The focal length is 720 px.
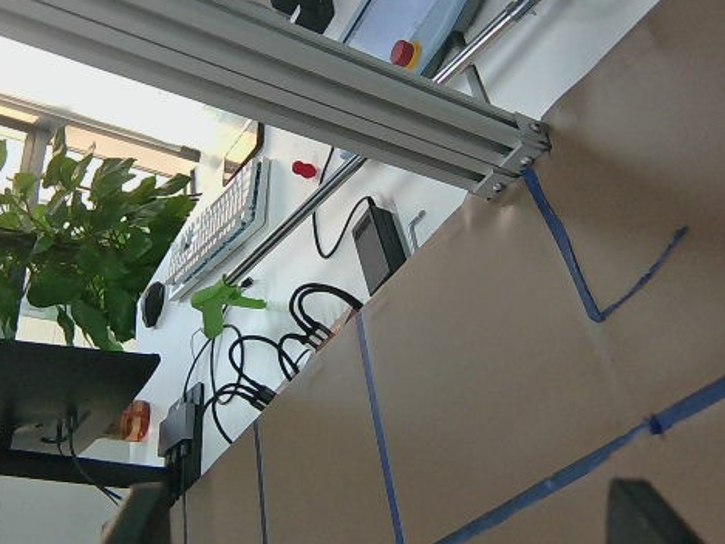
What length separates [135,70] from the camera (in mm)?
413

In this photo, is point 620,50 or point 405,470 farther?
point 405,470

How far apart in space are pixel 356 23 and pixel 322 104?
552mm

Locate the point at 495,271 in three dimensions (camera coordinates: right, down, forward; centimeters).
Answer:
(10.0, -0.1, 55.1)

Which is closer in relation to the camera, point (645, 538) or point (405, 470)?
point (645, 538)

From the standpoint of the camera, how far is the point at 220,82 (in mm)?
427

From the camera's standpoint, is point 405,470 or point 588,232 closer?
point 588,232

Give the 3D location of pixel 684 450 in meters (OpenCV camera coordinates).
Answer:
(0.171, 0.095, 0.396)

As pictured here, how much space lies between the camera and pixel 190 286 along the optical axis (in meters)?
1.421

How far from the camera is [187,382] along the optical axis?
1.291 meters

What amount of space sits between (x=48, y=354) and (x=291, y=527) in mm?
449

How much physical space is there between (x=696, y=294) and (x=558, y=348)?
0.334 feet

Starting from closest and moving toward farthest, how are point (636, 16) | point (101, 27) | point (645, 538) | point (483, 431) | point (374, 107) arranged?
point (645, 538) < point (101, 27) < point (374, 107) < point (483, 431) < point (636, 16)

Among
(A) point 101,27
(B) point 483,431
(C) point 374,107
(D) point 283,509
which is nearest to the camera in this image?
(A) point 101,27

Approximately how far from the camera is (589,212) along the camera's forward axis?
484 mm

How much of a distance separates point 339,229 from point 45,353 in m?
0.435

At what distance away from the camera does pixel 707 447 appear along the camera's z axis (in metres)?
0.386

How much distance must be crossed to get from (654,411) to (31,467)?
3.307 feet

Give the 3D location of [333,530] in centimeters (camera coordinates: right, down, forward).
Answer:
(-2.7, 23.7, 67.2)

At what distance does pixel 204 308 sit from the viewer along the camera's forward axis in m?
1.044

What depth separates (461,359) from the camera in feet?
1.853

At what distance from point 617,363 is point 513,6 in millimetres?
382

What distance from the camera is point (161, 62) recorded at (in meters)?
0.409
